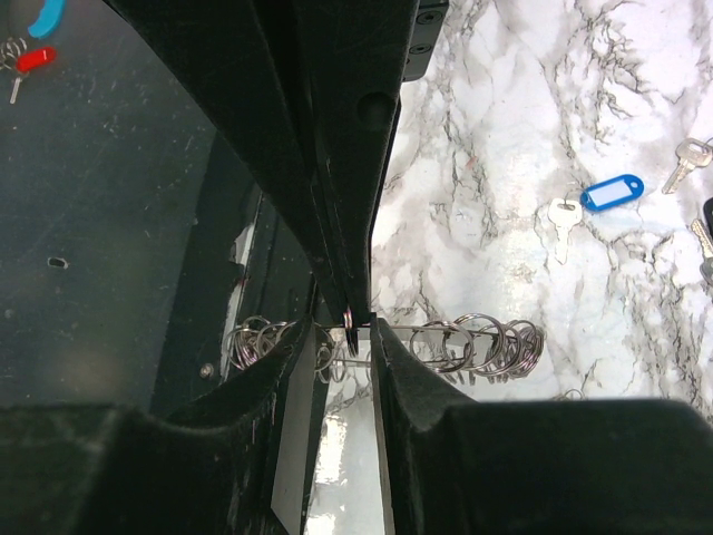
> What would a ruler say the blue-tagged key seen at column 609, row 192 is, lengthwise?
5.0cm.
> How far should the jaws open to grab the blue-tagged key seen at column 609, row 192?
2.4cm.
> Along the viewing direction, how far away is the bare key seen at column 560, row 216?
35.1cm.
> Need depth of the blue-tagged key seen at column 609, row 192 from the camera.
34.5cm.
